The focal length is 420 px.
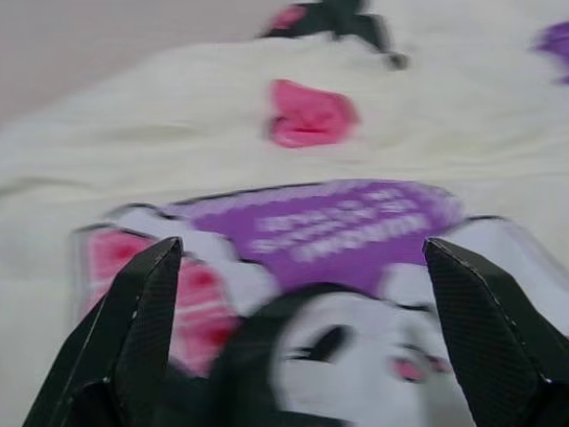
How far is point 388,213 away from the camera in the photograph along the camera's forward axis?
20.6cm

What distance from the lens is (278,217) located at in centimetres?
20.6

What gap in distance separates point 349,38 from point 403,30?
60 millimetres

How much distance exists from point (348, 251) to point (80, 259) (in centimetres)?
12.5

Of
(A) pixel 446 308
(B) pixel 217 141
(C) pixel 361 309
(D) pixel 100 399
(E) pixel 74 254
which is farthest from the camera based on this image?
(B) pixel 217 141

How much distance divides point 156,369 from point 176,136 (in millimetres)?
224

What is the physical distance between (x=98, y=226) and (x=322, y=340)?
5.13 inches

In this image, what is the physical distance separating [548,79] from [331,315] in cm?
33.5

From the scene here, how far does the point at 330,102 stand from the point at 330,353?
23.0cm

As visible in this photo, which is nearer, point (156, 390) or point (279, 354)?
point (156, 390)

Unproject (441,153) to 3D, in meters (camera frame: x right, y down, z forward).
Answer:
(0.101, -0.039, 0.277)

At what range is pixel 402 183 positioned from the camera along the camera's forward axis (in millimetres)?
228

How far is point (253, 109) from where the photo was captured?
320 mm

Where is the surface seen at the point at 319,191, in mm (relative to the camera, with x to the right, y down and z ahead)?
(18, -11, 220)

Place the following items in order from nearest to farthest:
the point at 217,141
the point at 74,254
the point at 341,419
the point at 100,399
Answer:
the point at 100,399 < the point at 341,419 < the point at 74,254 < the point at 217,141

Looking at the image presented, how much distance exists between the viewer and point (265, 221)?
0.669 ft

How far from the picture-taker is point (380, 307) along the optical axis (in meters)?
0.165

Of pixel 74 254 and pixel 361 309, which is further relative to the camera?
pixel 74 254

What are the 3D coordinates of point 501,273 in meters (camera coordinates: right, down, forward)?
(0.046, 0.013, 0.092)

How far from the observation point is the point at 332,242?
192 millimetres

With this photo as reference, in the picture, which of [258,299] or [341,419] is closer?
[341,419]

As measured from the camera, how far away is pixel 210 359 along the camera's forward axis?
0.160 m

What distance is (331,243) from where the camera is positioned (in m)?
0.192
